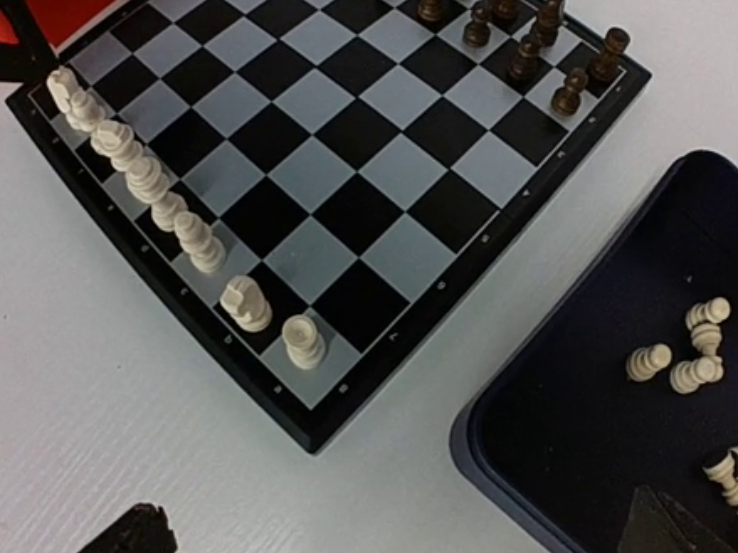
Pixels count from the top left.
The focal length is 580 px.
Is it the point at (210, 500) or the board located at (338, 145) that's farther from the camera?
the board located at (338, 145)
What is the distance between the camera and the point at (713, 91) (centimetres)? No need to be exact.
32 cm
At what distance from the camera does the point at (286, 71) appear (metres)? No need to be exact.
0.30 m
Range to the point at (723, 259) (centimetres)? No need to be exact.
27 cm
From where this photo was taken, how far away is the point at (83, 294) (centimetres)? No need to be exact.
27 cm
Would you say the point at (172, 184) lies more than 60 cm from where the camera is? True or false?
false
